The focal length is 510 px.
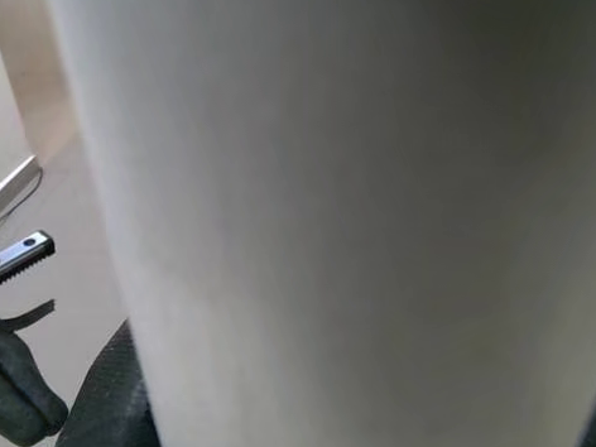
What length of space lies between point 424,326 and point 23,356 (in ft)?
0.76

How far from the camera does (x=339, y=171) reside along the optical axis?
47 millimetres

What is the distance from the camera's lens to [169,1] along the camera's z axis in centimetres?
4.2

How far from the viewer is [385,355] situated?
55 mm

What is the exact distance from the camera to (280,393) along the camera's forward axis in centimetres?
5.9

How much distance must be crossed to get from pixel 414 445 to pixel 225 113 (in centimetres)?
4.4

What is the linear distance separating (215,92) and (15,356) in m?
0.23

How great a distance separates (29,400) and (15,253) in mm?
77

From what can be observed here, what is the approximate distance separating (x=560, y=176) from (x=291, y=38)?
0.093ft

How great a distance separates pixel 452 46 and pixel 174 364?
4.7 centimetres

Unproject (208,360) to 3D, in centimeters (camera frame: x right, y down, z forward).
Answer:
(-1.0, 1.6, 6.0)

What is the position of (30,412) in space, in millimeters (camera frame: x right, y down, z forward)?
(-118, 83, 223)

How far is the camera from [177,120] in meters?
0.05

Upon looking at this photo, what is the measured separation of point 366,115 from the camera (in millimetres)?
45

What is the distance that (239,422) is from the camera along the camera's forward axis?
0.06 meters

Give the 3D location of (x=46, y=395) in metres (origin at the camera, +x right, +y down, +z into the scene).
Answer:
(-0.115, 0.078, 0.230)

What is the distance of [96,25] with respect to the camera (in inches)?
1.80

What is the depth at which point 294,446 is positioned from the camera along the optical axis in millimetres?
62
